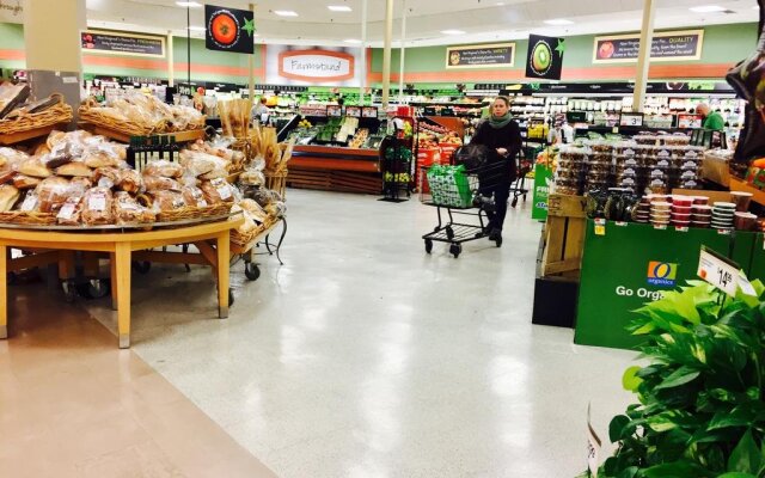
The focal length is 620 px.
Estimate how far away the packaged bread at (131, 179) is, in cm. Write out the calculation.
Endpoints: (116, 183), (143, 183)
Actual size ≈ 16.3 cm
Size in the image = 143 − 116 = 27 px
Depth = focal length × actual size ÷ size in the image = 620 × 16.3 ÷ 27 = 374.3 cm
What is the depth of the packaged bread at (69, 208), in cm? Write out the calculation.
Endpoints: (73, 195), (73, 225)
Actual size ≈ 16.8 cm
Size in the image = 225 − 195 = 30 px
Depth = focal length × actual size ÷ size in the image = 620 × 16.8 ÷ 30 = 347.2 cm
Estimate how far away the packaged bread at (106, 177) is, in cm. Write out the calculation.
Endpoints: (93, 177), (120, 177)
Actual size ≈ 15.8 cm
Size in the image = 120 − 93 = 27 px
Depth = focal length × actual size ÷ size in the image = 620 × 15.8 ÷ 27 = 362.8 cm
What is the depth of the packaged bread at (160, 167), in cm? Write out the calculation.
Endpoints: (143, 168), (183, 173)
Actual size ≈ 25.7 cm
Size in the image = √((183 − 143)² + (173 − 168)²) = 40 px
Depth = focal length × actual size ÷ size in the image = 620 × 25.7 ÷ 40 = 398.4 cm
